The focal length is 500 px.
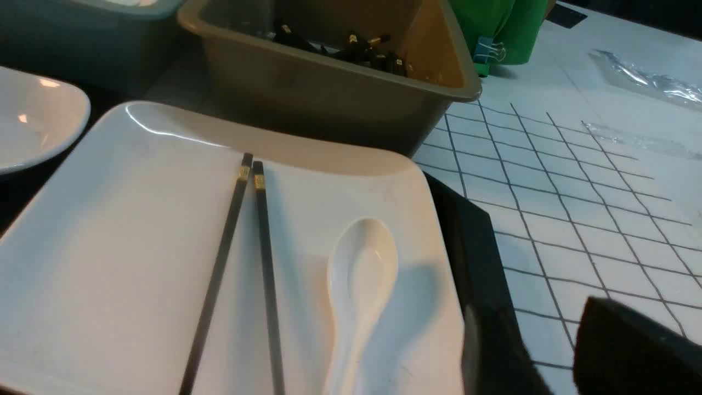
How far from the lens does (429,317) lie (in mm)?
284

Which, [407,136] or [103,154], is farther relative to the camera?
[407,136]

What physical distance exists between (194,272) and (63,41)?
0.214m

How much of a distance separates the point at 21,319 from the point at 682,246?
1.603 feet

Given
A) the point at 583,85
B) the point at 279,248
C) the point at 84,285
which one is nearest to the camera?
the point at 84,285

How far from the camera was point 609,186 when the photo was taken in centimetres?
49.9

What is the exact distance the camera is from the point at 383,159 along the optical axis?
382mm

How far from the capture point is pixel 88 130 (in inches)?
13.72

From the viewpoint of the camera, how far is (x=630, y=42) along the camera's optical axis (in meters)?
1.045

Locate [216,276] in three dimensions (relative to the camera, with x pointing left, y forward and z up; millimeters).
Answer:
(80, 276, -39)

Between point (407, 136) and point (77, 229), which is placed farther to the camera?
point (407, 136)

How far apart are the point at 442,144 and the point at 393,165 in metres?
0.125

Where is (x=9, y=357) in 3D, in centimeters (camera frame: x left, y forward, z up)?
(14.7, 20.8, -6.3)

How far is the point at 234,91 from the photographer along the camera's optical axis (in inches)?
14.85

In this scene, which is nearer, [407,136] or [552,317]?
[552,317]

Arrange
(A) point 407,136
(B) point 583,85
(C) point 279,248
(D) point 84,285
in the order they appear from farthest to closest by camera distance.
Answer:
(B) point 583,85 → (A) point 407,136 → (C) point 279,248 → (D) point 84,285

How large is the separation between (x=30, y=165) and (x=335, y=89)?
0.196 m

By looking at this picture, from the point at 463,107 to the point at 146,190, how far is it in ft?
1.223

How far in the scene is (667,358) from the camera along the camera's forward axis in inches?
3.40

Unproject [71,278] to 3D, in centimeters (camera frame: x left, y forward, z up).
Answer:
(14.6, 25.2, -3.6)

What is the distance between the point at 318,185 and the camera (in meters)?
0.364

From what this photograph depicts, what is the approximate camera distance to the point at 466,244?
0.323 meters
